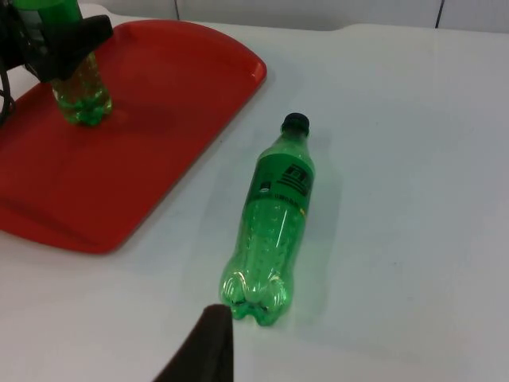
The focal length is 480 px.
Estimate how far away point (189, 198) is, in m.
0.52
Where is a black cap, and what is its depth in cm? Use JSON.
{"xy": [296, 121], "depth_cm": 53.1}
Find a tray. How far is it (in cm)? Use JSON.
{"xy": [80, 186], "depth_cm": 53.4}
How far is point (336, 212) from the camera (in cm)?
49.9
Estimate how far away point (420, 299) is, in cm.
43.2
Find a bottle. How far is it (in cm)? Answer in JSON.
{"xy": [257, 280], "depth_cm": 40.1}
